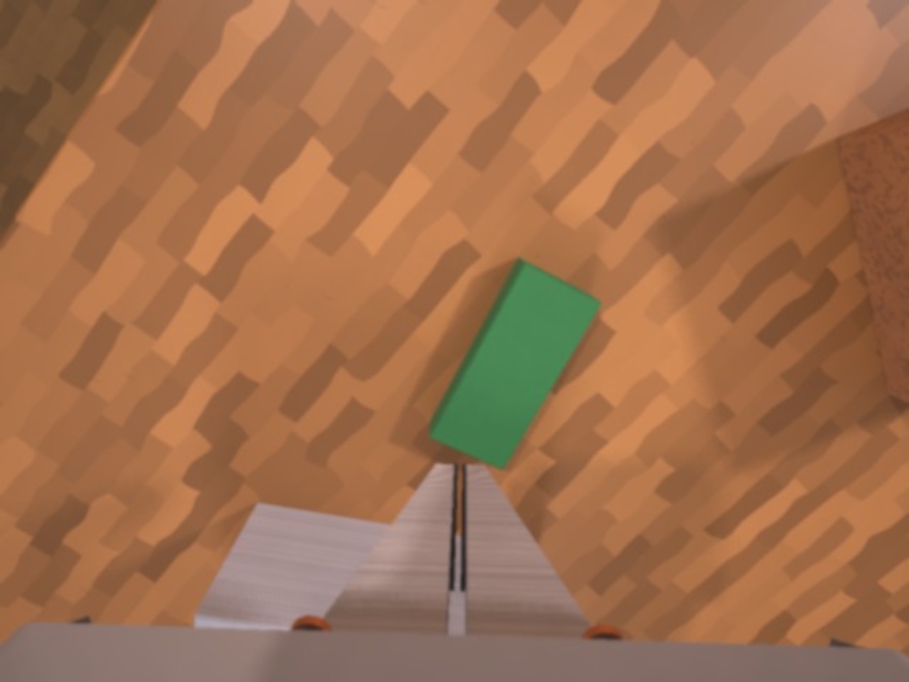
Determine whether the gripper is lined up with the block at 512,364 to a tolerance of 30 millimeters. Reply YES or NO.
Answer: YES.
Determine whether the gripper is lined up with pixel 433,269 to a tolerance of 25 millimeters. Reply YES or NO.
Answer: NO.
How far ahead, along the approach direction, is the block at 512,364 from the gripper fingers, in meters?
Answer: 0.087
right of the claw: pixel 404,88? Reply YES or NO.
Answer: NO.
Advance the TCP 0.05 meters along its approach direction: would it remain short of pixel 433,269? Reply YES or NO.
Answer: YES.
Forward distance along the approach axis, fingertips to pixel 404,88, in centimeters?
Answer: 10.3
